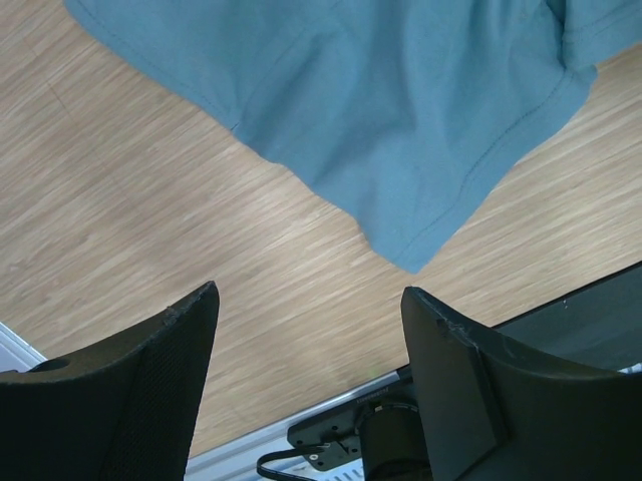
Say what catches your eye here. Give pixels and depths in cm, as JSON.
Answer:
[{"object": "shirt", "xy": [381, 111], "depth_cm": 25.4}]

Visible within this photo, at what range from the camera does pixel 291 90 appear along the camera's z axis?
24.6cm

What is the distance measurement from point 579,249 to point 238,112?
27.4cm

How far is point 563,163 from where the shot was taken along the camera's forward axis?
27.2 centimetres

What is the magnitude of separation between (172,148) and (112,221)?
75 millimetres

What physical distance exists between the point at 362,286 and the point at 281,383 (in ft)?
0.418

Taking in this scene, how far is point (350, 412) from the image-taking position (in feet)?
1.231

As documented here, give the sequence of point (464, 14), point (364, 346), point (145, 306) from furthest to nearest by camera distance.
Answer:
point (364, 346) → point (145, 306) → point (464, 14)

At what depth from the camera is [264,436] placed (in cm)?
39.5

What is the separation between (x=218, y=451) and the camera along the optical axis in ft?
1.330

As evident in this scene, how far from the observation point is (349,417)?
0.379 meters

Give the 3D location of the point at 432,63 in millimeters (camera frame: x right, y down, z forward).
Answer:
(68, -110, 241)

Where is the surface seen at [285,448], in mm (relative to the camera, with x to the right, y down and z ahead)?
(-38, 212, 402)

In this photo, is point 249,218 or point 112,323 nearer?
point 249,218

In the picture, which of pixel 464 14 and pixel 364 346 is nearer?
pixel 464 14

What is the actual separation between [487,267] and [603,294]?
104 mm

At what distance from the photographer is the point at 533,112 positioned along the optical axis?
0.824 ft

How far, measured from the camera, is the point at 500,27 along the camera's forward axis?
232 millimetres
